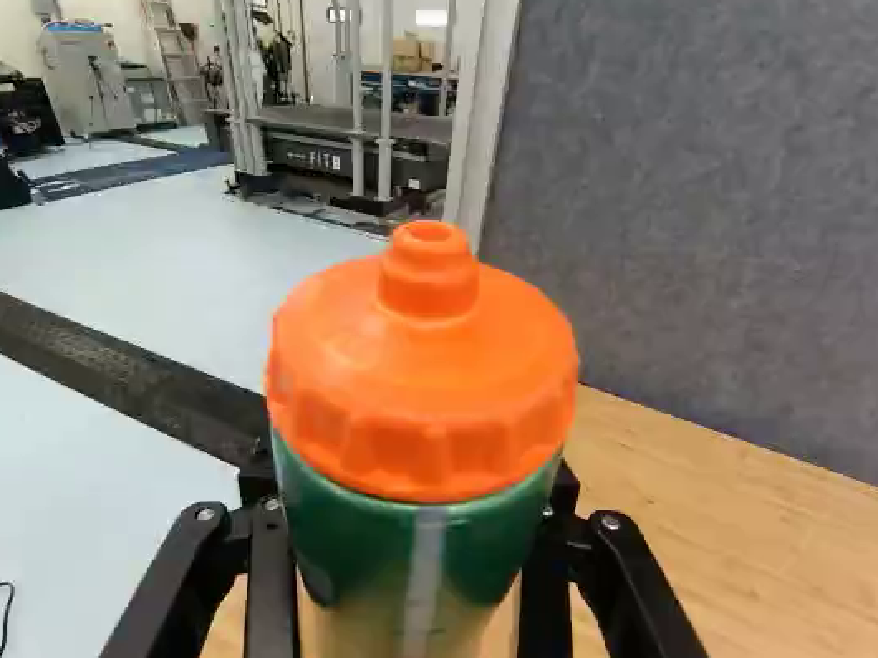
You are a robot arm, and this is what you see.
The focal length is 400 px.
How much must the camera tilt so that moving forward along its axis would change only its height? 58 deg
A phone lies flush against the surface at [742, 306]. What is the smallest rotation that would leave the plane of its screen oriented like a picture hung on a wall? 1 deg
